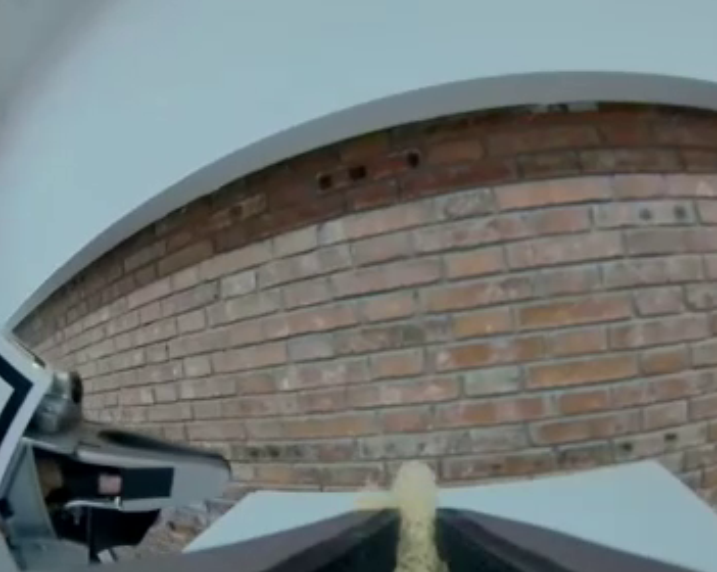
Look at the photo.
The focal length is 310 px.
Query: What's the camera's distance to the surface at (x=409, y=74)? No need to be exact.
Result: Close to 498 mm.
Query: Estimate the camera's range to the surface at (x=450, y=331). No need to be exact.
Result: It's about 569 mm away.
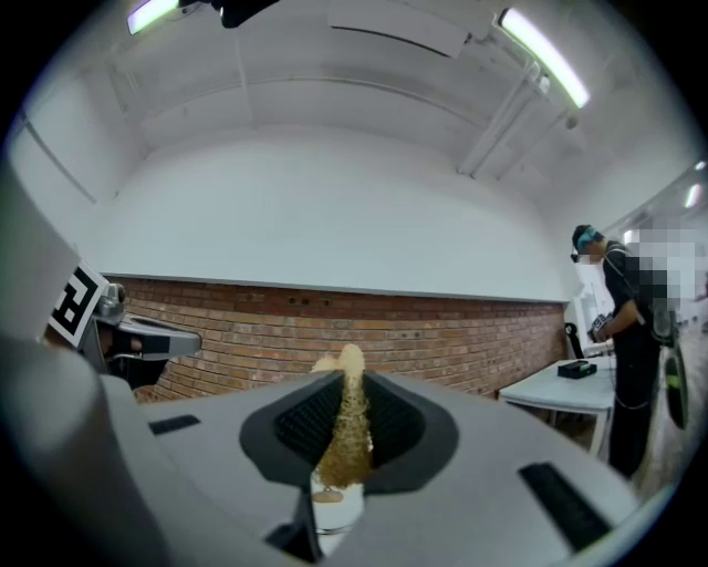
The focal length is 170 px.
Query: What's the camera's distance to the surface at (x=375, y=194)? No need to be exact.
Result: Close to 1047 mm.
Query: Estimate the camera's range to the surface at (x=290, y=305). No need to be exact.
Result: It's about 868 mm away.
